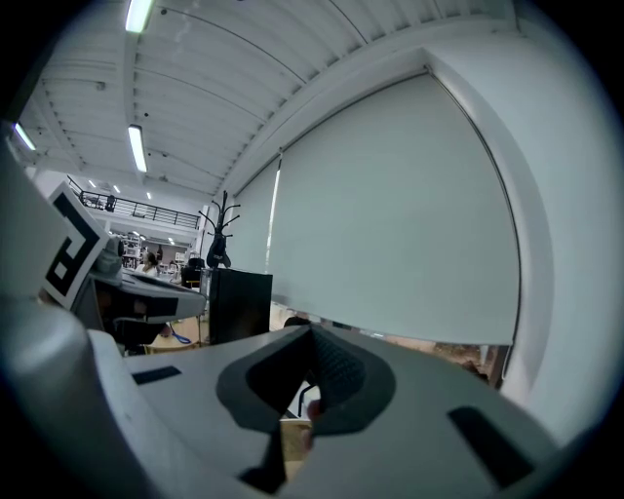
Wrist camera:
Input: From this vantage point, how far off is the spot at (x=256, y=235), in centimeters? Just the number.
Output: 165.7
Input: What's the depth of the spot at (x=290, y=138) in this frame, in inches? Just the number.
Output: 58.0
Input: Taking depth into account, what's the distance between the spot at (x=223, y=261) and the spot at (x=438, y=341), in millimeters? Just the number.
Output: 1462
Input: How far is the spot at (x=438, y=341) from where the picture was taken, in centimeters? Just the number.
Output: 44.7
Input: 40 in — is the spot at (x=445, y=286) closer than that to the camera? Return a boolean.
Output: True
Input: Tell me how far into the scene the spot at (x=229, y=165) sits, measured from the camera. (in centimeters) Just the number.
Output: 220.7
